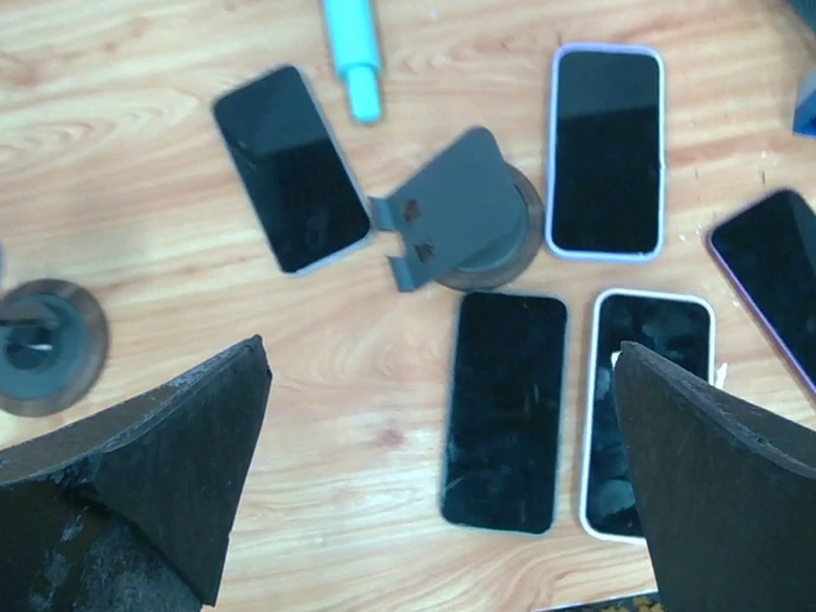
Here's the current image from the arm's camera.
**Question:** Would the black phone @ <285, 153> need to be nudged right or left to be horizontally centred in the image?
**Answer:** right

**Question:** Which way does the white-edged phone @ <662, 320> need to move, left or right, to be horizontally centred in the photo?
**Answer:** left

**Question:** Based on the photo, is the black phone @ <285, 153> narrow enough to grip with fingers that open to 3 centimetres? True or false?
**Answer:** false

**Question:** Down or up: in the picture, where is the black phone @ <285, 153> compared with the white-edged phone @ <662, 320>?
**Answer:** up

